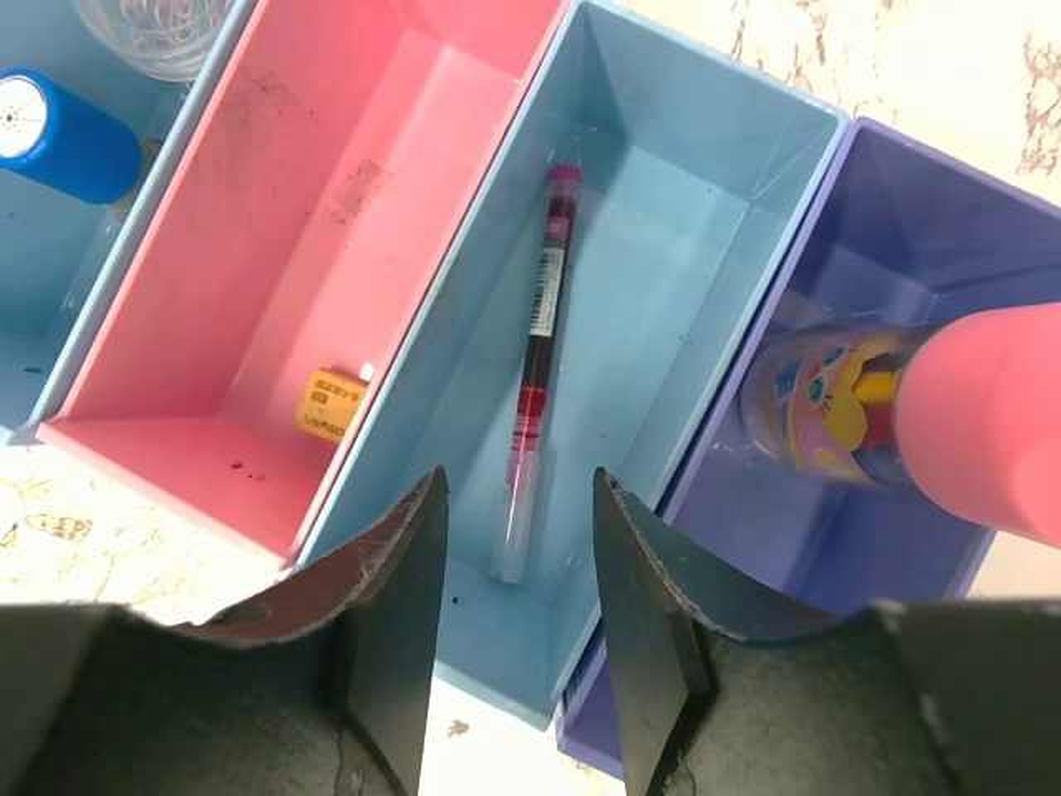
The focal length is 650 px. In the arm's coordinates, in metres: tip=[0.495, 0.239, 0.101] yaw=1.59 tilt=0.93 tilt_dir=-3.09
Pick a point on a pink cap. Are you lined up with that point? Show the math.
Pink cap: pixel (1008, 418)
Where the gripper would land if it went straight down: (532, 472)
Error right in the picture: about 0.078 m
Error up in the picture: about 0.014 m
Picture right, in the arm's axes = (cos(yaw), sin(yaw)) = (cos(1.59), sin(1.59)) = (-0.019, 1.000)
Picture up, in the arm's axes = (-sin(yaw), cos(yaw)) = (-1.000, -0.019)
Move = error right * picture right + error up * picture up = 0.078 * (-0.019, 1.000) + 0.014 * (-1.000, -0.019) = (-0.015, 0.078) m
Target = tip + move = (0.495, 0.239) + (-0.015, 0.078) = (0.480, 0.317) m
Distance to move = sqrt((-0.015)^2 + 0.078^2) = 0.079 m
Lined up (within 0.02 m)? 0.079 >= 0.02, so no
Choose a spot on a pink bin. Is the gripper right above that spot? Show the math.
Pink bin: pixel (251, 249)
Where the gripper would land if it went straight down: (532, 472)
Error right in the picture: about -0.090 m
Error up in the picture: about 0.074 m
Picture right, in the arm's axes = (cos(yaw), sin(yaw)) = (cos(1.59), sin(1.59)) = (-0.019, 1.000)
Picture up, in the arm's axes = (-sin(yaw), cos(yaw)) = (-1.000, -0.019)
Move = error right * picture right + error up * picture up = -0.090 * (-0.019, 1.000) + 0.074 * (-1.000, -0.019) = (-0.072, -0.091) m
Target = tip + move = (0.495, 0.239) + (-0.072, -0.091) = (0.423, 0.148) m
Distance to move = sqrt((-0.072)^2 + (-0.091)^2) = 0.116 m
Lined up (within 0.02 m)? 0.116 >= 0.02, so no
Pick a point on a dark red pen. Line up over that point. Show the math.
Dark red pen: pixel (546, 332)
Where the gripper would land if it went straight down: (532, 472)
Error right in the picture: about 0.006 m
Error up in the picture: about 0.048 m
Picture right, in the arm's axes = (cos(yaw), sin(yaw)) = (cos(1.59), sin(1.59)) = (-0.019, 1.000)
Picture up, in the arm's axes = (-sin(yaw), cos(yaw)) = (-1.000, -0.019)
Move = error right * picture right + error up * picture up = 0.006 * (-0.019, 1.000) + 0.048 * (-1.000, -0.019) = (-0.048, 0.005) m
Target = tip + move = (0.495, 0.239) + (-0.048, 0.005) = (0.447, 0.244) m
Distance to move = sqrt((-0.048)^2 + 0.005^2) = 0.048 m
Already lined up (within 0.02 m)? 0.048 >= 0.02, so no
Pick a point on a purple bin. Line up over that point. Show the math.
Purple bin: pixel (929, 218)
Where the gripper would land if it went straight down: (532, 472)
Error right in the picture: about 0.112 m
Error up in the picture: about 0.072 m
Picture right, in the arm's axes = (cos(yaw), sin(yaw)) = (cos(1.59), sin(1.59)) = (-0.019, 1.000)
Picture up, in the arm's axes = (-sin(yaw), cos(yaw)) = (-1.000, -0.019)
Move = error right * picture right + error up * picture up = 0.112 * (-0.019, 1.000) + 0.072 * (-1.000, -0.019) = (-0.074, 0.111) m
Target = tip + move = (0.495, 0.239) + (-0.074, 0.111) = (0.421, 0.350) m
Distance to move = sqrt((-0.074)^2 + 0.111^2) = 0.133 m
Already lined up (within 0.02 m)? 0.133 >= 0.02, so no
